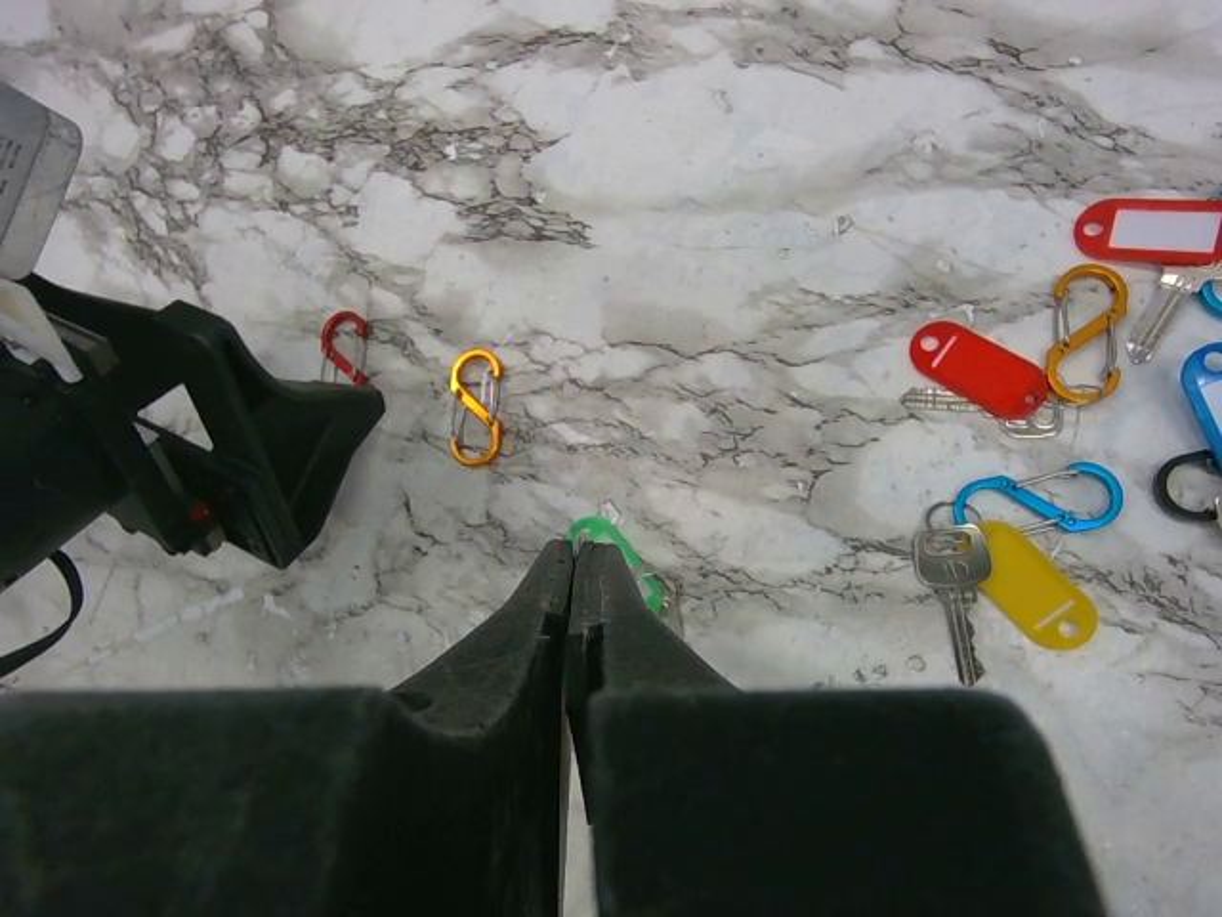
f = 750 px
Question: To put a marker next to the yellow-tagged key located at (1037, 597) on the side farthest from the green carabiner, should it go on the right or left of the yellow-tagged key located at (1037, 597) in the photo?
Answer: Right

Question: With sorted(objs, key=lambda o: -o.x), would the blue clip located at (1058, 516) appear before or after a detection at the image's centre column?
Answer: Before

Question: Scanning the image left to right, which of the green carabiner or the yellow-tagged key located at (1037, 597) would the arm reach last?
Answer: The yellow-tagged key

